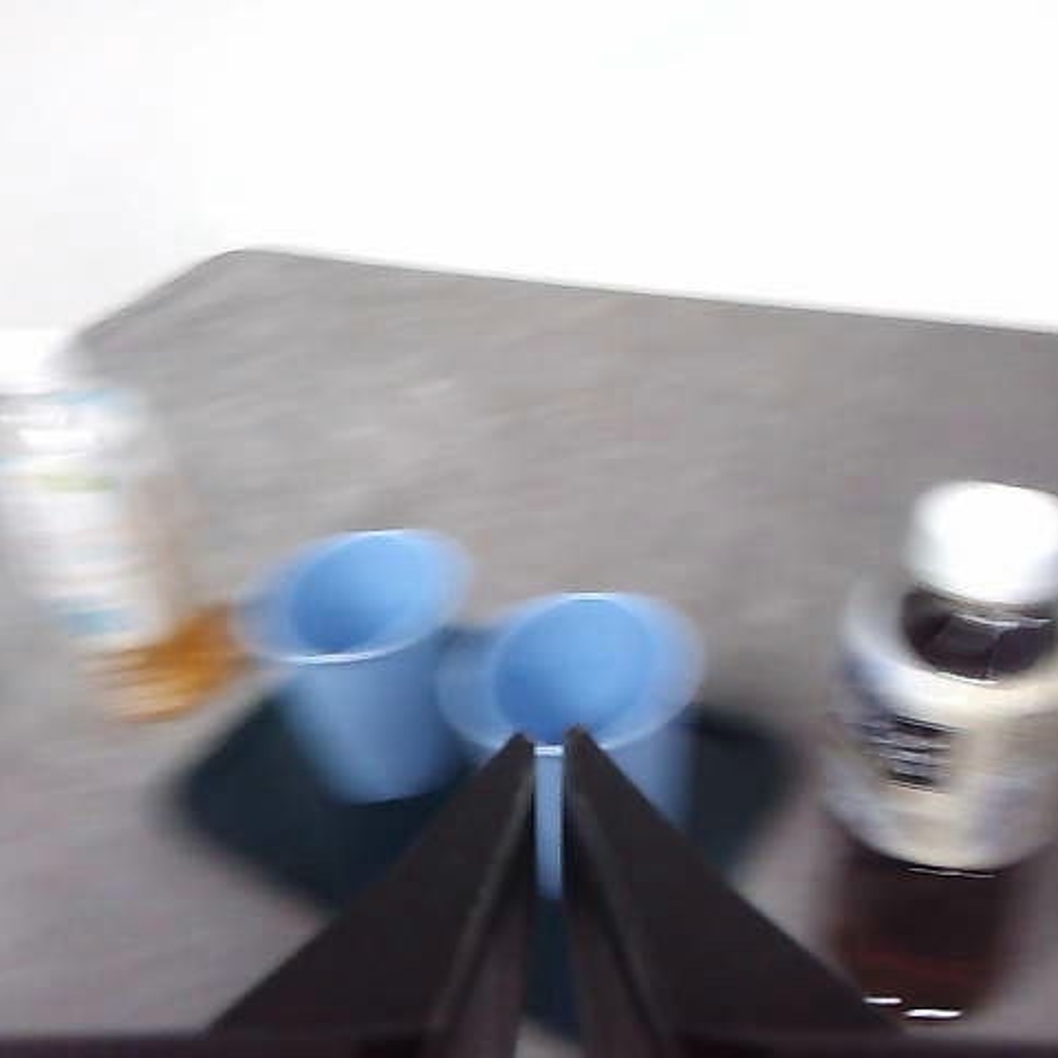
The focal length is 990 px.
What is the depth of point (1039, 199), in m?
0.66
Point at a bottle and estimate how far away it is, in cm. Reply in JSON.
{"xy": [73, 474], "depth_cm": 44.5}
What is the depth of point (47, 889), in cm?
45.7
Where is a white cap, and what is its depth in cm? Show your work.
Location: (990, 541)
Opposite edges: (986, 599), (1003, 486)
Apparent span = sqrt((1003 - 986)^2 + (599 - 486)^2) = 114 px
Actual span ≈ 3.1 cm
Distance = focal length * actual span / apparent span = 990 * 3.1 / 114 = 26.9 cm
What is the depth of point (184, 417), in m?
0.78
